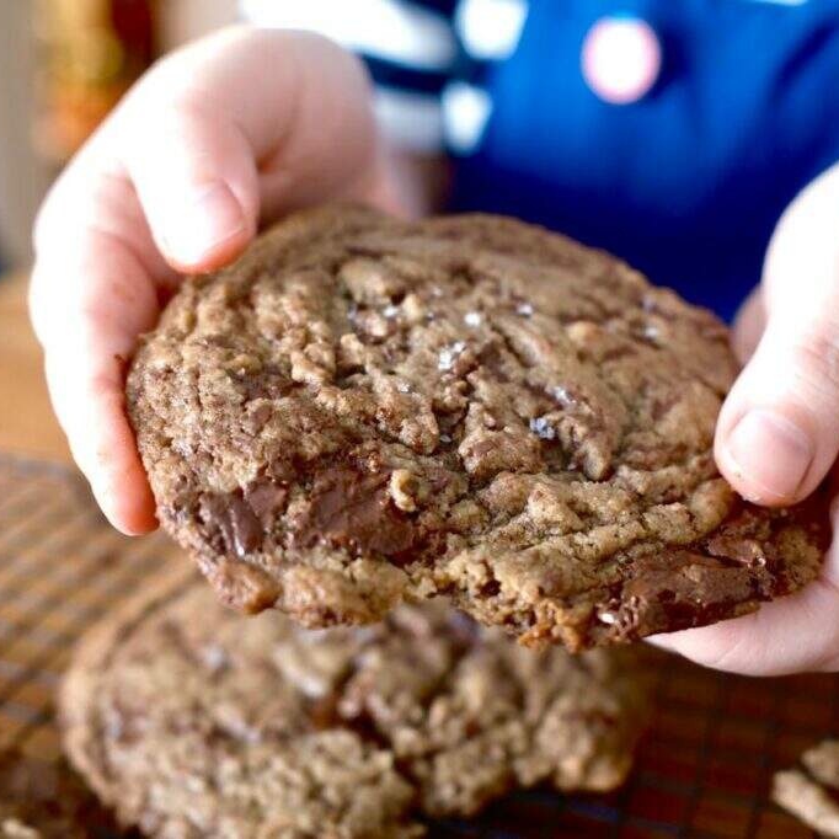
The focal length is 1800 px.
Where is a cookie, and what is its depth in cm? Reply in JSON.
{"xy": [454, 433], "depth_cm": 30.4}
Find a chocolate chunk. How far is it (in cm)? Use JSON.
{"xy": [356, 513], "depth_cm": 28.7}
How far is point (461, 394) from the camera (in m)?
0.310
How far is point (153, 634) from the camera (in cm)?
39.6
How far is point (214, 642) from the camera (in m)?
0.392
